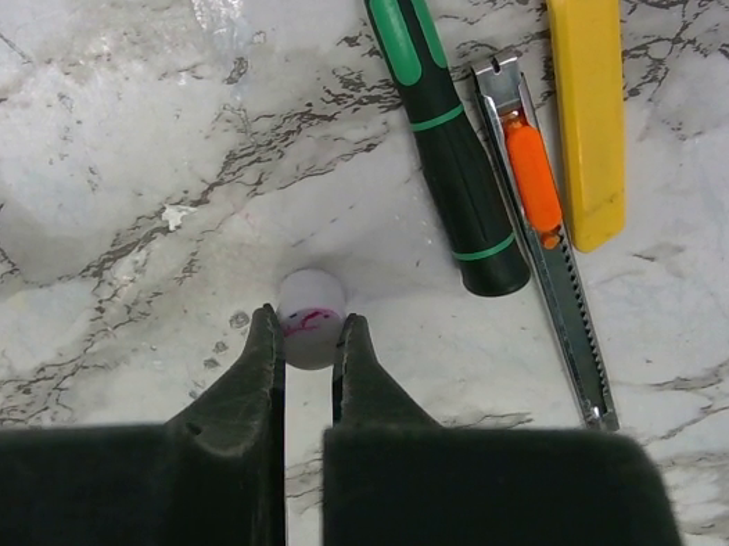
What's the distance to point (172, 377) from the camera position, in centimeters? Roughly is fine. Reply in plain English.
The picture puts point (172, 377) at a depth of 17 cm.
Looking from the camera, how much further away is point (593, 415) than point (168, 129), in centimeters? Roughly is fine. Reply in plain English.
From the camera, point (593, 415) is more distant than point (168, 129) by 5 cm.
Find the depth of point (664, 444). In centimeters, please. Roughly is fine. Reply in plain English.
From the lens, point (664, 444) is about 19 cm away.
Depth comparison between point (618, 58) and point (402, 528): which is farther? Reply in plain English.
Of point (618, 58) and point (402, 528), the more distant from the viewpoint is point (618, 58).
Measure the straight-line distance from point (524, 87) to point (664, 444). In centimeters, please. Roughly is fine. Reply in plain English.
The segment joining point (524, 87) and point (664, 444) has a length of 14 cm.
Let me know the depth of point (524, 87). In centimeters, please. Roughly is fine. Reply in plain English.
Point (524, 87) has a depth from the camera of 12 cm.
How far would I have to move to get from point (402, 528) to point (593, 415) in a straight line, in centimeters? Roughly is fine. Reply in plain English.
Going straight from point (402, 528) to point (593, 415) covers 17 cm.
